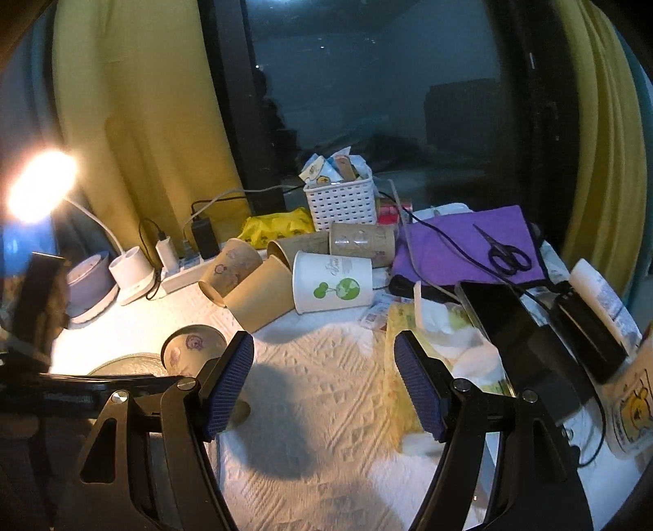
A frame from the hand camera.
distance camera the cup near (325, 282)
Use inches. 10.2 inches
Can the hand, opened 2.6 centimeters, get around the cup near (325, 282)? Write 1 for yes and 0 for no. 0
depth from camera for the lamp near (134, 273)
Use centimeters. 42.2 centimeters
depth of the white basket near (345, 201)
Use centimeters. 35.5 centimeters
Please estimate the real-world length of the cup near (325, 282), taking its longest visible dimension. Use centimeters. 8.3 centimeters
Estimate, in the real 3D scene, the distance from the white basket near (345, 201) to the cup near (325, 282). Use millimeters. 149 millimeters
